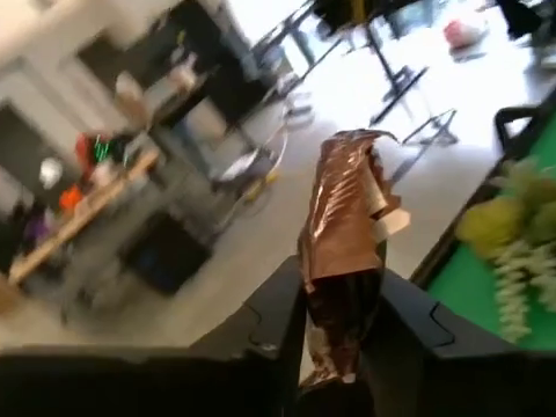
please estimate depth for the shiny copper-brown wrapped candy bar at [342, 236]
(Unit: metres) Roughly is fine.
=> 0.08
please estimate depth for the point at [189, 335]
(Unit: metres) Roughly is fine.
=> 2.28
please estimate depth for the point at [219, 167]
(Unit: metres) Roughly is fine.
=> 3.77
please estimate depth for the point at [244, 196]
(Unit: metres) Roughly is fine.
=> 3.32
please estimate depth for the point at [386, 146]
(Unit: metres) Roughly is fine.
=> 2.53
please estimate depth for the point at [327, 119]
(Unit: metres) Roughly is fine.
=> 3.48
